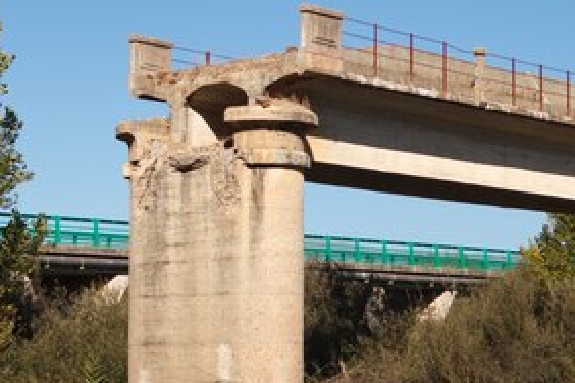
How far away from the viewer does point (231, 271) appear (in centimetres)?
2109

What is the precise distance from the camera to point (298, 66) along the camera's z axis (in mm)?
20694

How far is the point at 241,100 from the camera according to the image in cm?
2226

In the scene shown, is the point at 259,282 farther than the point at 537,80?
No

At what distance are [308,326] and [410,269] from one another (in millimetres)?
21664

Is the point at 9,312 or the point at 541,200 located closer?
the point at 541,200

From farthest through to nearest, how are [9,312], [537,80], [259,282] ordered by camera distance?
[9,312] > [537,80] > [259,282]

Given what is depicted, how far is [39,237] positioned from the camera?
33.4 metres

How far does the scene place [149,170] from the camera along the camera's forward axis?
896 inches

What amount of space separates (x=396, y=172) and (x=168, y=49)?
425 centimetres

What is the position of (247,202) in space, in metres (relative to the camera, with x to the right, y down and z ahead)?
(-0.59, 0.17, 20.99)

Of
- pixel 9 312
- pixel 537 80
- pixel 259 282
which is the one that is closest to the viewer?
pixel 259 282

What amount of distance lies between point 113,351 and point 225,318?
777 cm

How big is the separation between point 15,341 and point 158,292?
9636mm

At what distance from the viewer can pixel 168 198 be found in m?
22.3

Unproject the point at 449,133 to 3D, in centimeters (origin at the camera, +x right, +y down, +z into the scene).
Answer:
(275, -99, 2369)

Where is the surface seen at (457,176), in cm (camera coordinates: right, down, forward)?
(289, -26, 2369)

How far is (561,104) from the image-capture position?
25.0 metres

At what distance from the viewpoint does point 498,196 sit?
25.3 m

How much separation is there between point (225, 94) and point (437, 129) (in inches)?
147

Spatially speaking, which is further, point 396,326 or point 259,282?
point 396,326

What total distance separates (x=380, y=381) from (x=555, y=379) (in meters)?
3.14

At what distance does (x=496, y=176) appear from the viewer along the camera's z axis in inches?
963
